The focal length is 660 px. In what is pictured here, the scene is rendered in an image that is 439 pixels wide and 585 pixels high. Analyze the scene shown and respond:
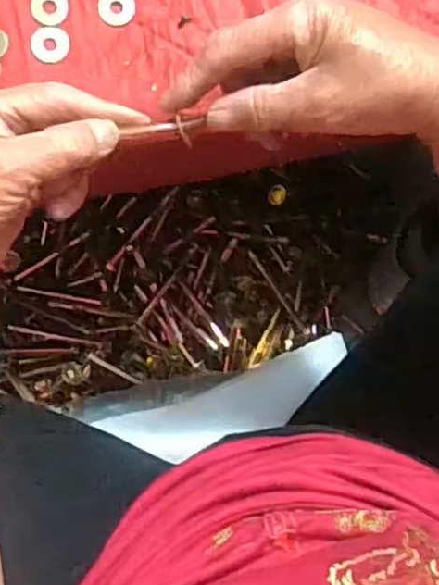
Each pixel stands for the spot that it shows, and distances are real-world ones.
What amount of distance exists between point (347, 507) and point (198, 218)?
36.1 cm

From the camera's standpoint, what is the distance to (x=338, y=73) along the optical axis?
28.1cm

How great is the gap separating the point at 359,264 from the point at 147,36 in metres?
0.477

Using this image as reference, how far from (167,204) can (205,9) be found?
0.886 feet

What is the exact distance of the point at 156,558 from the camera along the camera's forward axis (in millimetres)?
360

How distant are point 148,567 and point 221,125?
0.228m

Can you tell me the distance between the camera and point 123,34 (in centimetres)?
38.2

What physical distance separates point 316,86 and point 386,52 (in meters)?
0.034

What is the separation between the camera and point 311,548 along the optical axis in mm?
358

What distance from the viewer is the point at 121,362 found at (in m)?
0.647

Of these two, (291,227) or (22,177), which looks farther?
(291,227)

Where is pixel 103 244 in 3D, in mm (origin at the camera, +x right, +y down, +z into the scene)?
(-113, -50, 639)

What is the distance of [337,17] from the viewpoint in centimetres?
27.8

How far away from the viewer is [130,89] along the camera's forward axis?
0.381m

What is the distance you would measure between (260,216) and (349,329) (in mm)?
200

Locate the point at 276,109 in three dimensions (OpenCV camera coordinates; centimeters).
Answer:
(2.6, -8.6, 29.7)

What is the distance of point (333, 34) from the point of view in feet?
0.910

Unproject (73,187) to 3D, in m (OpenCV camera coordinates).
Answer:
(-0.074, -0.054, 0.328)

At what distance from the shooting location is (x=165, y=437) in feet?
1.665
